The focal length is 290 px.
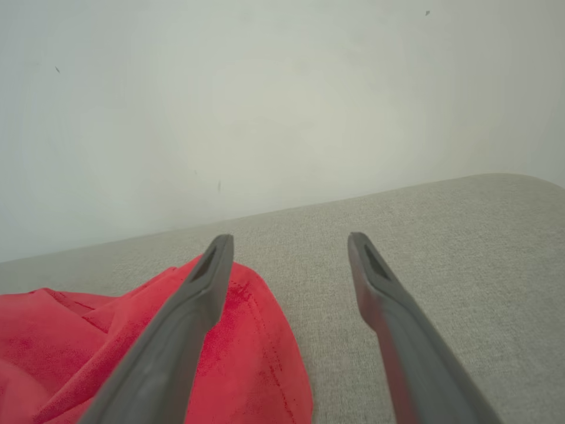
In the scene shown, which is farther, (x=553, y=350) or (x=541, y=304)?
(x=541, y=304)

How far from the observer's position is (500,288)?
7.58 inches

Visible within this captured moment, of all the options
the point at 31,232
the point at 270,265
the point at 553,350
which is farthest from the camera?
the point at 31,232

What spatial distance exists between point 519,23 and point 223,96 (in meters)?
0.453

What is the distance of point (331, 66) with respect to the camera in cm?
44.6

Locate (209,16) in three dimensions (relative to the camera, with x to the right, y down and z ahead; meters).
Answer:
(-0.104, -0.280, 0.433)

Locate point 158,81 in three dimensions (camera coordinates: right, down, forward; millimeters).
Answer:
(-195, -205, 477)

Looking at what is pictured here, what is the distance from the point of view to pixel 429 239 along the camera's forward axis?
260 millimetres

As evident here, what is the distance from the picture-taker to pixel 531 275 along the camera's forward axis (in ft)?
0.643

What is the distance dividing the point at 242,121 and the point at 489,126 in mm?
413

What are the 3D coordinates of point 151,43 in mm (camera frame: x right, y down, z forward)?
(-195, -252, 455)

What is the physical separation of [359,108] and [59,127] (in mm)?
515

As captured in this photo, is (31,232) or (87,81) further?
(31,232)

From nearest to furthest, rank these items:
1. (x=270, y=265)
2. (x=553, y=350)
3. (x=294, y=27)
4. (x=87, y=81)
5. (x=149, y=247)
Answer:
(x=553, y=350) → (x=270, y=265) → (x=149, y=247) → (x=294, y=27) → (x=87, y=81)

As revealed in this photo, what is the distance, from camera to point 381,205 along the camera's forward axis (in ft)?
1.126

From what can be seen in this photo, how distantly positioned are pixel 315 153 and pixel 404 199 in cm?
20.1

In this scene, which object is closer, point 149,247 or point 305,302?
point 305,302

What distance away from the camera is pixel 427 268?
226 mm

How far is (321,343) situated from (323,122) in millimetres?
381

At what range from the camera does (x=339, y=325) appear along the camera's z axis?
0.195 m

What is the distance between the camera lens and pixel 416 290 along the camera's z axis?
8.17 inches

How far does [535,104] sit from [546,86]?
0.028m

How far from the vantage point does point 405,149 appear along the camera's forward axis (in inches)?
19.18
